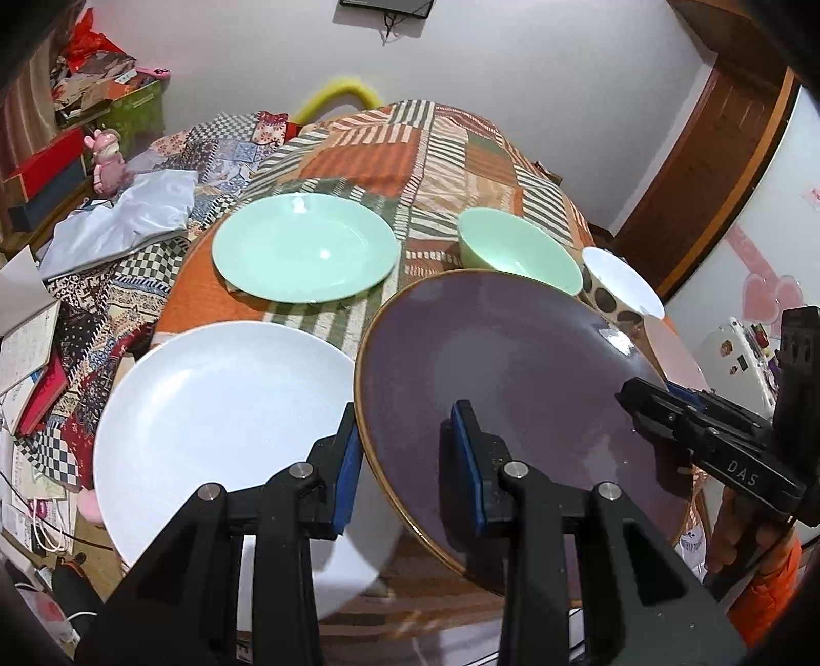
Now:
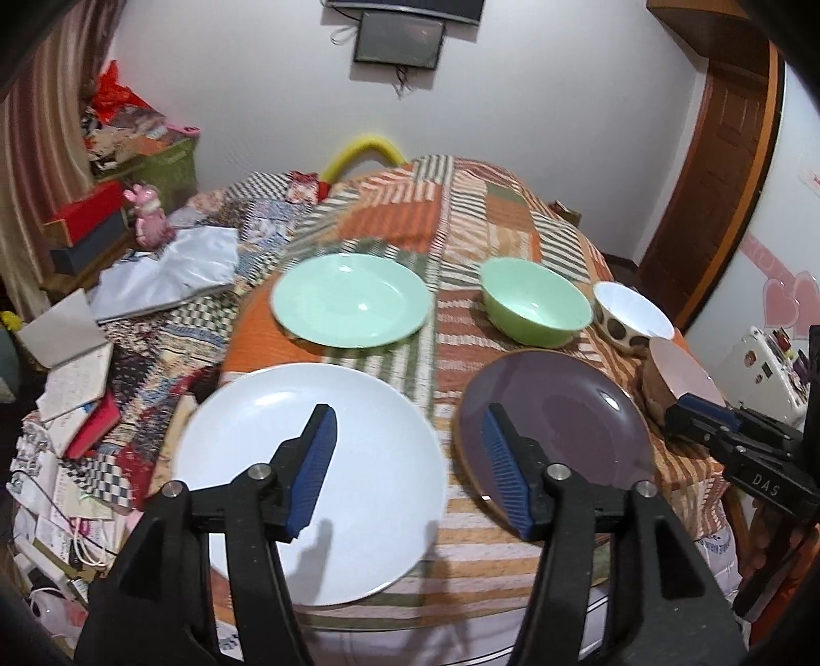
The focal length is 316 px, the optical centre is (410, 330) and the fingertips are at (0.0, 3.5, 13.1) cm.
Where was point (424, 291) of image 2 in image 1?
[390, 238]
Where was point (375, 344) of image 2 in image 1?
[328, 299]
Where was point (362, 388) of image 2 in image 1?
[307, 352]
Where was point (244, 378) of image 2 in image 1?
[174, 340]
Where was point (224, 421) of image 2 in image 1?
[150, 391]
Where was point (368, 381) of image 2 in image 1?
[314, 344]
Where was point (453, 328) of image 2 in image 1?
[422, 282]
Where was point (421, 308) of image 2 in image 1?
[385, 257]
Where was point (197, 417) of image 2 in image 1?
[115, 390]
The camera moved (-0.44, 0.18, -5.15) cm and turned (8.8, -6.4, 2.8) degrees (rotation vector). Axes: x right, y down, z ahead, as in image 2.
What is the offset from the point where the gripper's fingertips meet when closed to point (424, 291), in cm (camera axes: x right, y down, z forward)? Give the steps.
In image 1: (390, 238)
Lens distortion: small
With the camera's turn undone = (390, 238) rotated by (-8.8, 6.4, -2.8) degrees = (422, 289)
Disparity in x = 422 - 424 = -2 px, too small to triangulate
Estimated depth ≈ 38.0 cm
Right of the camera = (x - centre x) × depth / focal length = (424 - 410) × 38.0 / 316 = 1.7 cm
Down from the camera = (y - centre y) × depth / focal length = (291 - 330) × 38.0 / 316 = -4.7 cm
Offset = (right, down, depth) - fingertips = (1.7, -4.7, 38.0) - (0.0, 3.5, 13.1) = (1.7, -8.2, 24.9) cm
Would closing now pinch that exact spot? no
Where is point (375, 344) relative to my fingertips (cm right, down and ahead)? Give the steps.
In image 1: (328, 299)
Lens distortion: too large to triangulate
Estimated depth ≈ 29.9 cm
Right of the camera = (x - centre x) × depth / focal length = (375 - 410) × 29.9 / 316 = -3.3 cm
Down from the camera = (y - centre y) × depth / focal length = (344 - 330) × 29.9 / 316 = 1.3 cm
Offset = (right, down, depth) - fingertips = (-3.3, 1.3, 29.9) - (0.0, 3.5, 13.1) = (-3.3, -2.2, 16.8) cm
Would closing now pinch that exact spot? no
